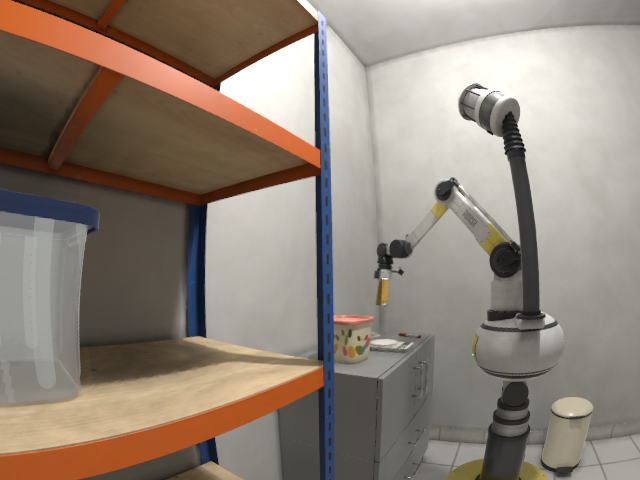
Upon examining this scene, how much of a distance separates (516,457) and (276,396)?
0.961 meters

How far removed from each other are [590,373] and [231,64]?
7.642ft

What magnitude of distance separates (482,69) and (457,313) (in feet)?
5.469

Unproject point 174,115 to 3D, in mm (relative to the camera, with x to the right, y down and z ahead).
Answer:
(-228, -195, 417)

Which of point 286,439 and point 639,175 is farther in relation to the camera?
point 639,175

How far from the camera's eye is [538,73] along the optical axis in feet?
4.881

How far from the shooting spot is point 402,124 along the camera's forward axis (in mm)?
2021

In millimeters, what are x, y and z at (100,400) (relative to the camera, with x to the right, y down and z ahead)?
(-284, 208, 288)

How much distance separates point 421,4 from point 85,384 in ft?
7.594

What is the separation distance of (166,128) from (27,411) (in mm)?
470

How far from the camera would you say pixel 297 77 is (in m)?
1.381

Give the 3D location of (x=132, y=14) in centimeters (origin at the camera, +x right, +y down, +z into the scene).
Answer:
(-49.9, -60.1, 55.4)

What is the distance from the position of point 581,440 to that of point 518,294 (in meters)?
1.116

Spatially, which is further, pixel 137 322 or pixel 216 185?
pixel 216 185

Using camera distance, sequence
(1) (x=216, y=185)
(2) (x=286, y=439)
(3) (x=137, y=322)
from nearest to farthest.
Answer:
(3) (x=137, y=322)
(1) (x=216, y=185)
(2) (x=286, y=439)

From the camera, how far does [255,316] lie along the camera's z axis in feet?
3.396

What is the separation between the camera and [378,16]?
5.411 ft

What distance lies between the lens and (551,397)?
1.295 meters

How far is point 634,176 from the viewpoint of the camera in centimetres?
112.5

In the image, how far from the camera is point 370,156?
2088 mm

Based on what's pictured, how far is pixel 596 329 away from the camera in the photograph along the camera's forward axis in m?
1.209

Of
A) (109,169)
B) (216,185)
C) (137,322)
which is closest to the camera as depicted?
(109,169)

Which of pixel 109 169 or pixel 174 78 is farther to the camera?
pixel 109 169
